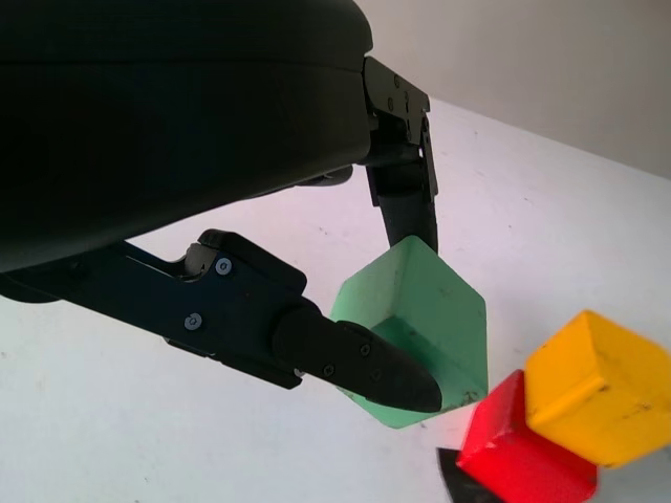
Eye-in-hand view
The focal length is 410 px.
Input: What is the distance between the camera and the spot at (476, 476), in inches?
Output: 8.4 inches
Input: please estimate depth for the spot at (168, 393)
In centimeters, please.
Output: 20.1 centimeters
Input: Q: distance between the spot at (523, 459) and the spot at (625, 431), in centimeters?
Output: 4.5 centimeters
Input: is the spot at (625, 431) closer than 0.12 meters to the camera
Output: no
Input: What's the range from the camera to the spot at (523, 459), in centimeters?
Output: 19.1 centimeters
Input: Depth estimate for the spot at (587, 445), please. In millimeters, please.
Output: 181 millimeters
